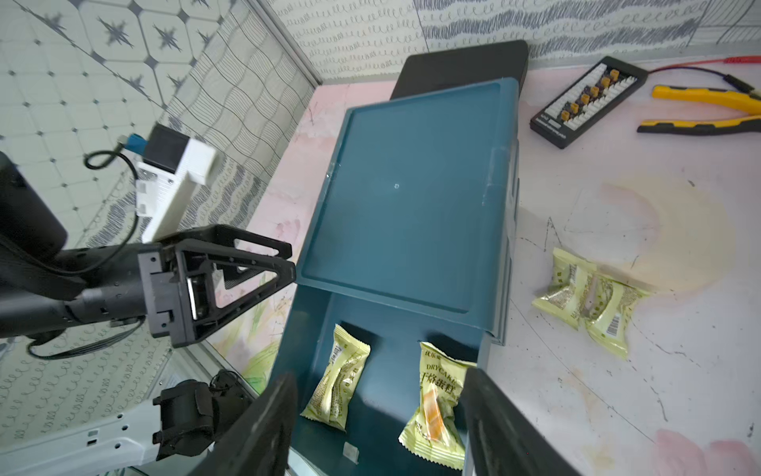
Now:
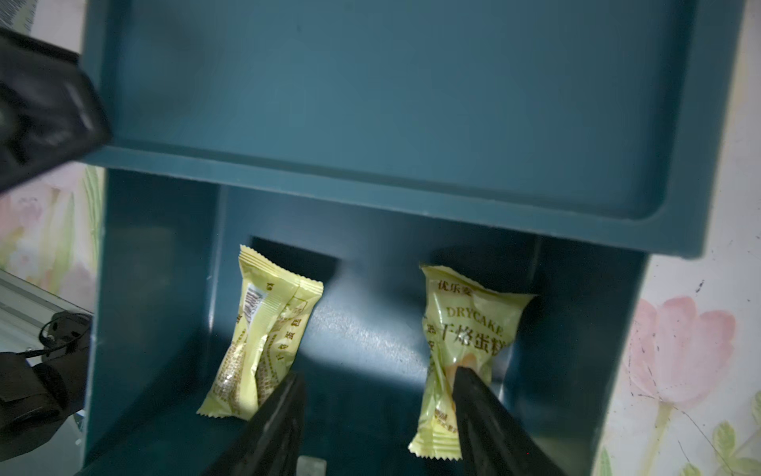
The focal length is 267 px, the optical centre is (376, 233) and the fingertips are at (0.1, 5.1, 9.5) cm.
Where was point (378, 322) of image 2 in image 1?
[397, 374]
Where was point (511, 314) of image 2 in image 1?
[460, 372]
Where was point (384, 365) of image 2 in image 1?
[396, 397]
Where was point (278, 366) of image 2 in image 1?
[343, 396]
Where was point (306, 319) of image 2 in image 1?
[361, 370]
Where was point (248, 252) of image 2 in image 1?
[338, 327]
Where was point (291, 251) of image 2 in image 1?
[357, 329]
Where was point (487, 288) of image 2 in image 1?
[449, 357]
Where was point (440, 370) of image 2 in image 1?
[420, 399]
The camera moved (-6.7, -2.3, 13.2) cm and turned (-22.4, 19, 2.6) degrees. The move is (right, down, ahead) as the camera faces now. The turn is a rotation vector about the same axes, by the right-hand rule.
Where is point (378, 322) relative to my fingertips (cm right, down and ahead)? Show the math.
In image 1: (397, 374)
Lens distortion: small
With the camera's turn undone = (397, 374) rotated by (22.4, -19, -2.6) degrees = (312, 261)
Disparity in x = 312 - 378 = -66 px
Pixels from centre = 312 - 376 = -64 px
Depth = (focal length · move right - pixels from centre · move ahead) / disparity = (267 · (-6.7) - (-64) · 13.2) / (-66) = (-1788.9 - (-844.8)) / (-66) = -944.1 / (-66) = 14.3 cm
Right of the camera ≈ 0.1 cm
Down from the camera ≈ 4.4 cm
Offset = (right, down, depth) - fingertips = (0.1, 4.4, 14.3) - (0.1, 5.1, 9.5) = (0.0, -0.7, 4.8) cm
Would closing now pinch that exact spot? no
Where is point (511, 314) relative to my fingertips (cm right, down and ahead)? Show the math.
In image 1: (460, 372)
Lens distortion: small
With the camera's turn undone = (460, 372) rotated by (22.4, -19, -2.6) degrees = (367, 252)
Disparity in x = 367 - 511 = -144 px
Pixels from centre = 367 - 376 = -9 px
Depth = (focal length · move right - pixels from centre · move ahead) / disparity = (267 · (-6.7) - (-9) · 13.2) / (-144) = (-1788.9 - (-118.8)) / (-144) = -1670.1 / (-144) = 11.6 cm
Right of the camera ≈ 5.9 cm
Down from the camera ≈ 3.3 cm
Offset = (right, down, depth) - fingertips = (5.9, 3.3, 11.6) - (0.1, 5.1, 9.5) = (5.8, -1.8, 2.1) cm
Would closing now pinch that exact spot? no
